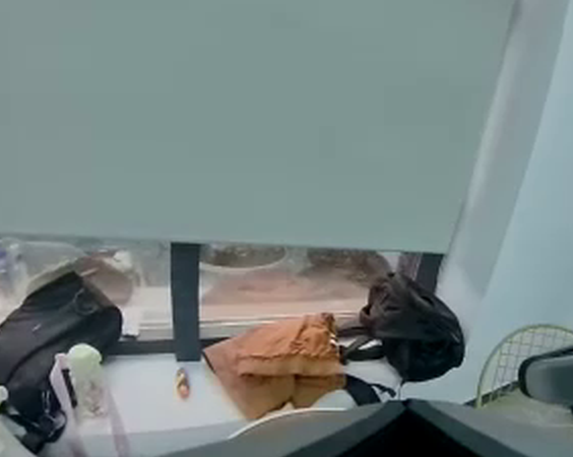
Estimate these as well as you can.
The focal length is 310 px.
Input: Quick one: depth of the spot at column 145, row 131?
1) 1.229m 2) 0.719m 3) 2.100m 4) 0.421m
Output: 2)
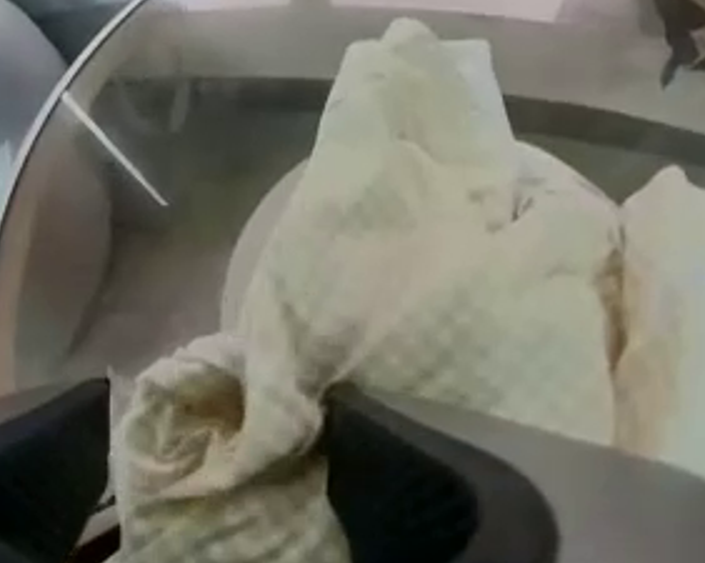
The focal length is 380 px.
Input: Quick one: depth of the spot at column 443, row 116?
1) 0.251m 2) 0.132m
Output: 2)
